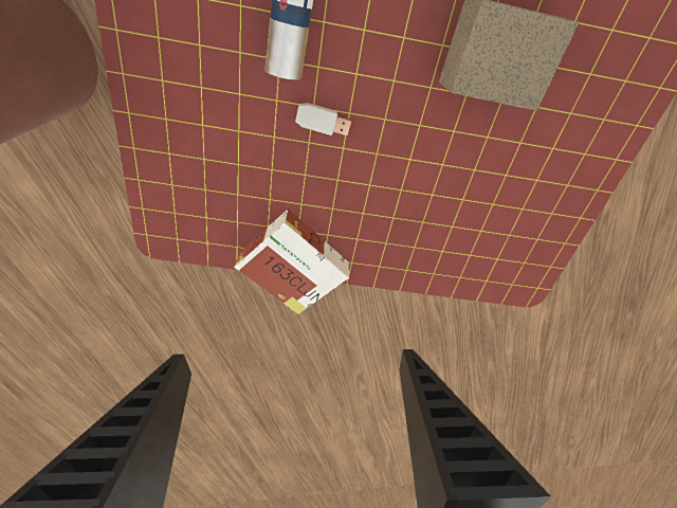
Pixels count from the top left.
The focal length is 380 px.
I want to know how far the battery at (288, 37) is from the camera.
0.24 m.
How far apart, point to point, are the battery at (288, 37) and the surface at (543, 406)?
0.55 m.
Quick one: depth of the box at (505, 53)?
0.24 m.
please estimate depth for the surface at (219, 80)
0.28 m.
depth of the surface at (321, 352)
0.46 m.
